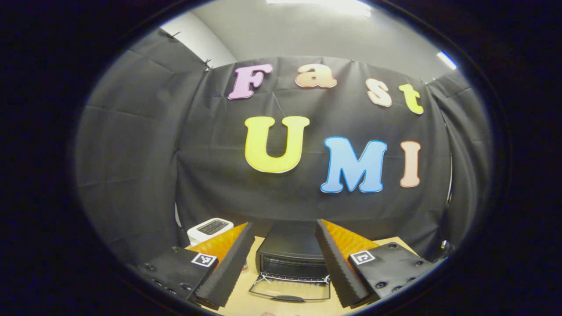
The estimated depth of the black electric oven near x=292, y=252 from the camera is 35.9 centimetres.
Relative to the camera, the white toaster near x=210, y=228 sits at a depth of 49.9 centimetres.
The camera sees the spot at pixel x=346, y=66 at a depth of 65.5 centimetres.
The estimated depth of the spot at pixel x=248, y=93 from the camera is 77.3 centimetres.
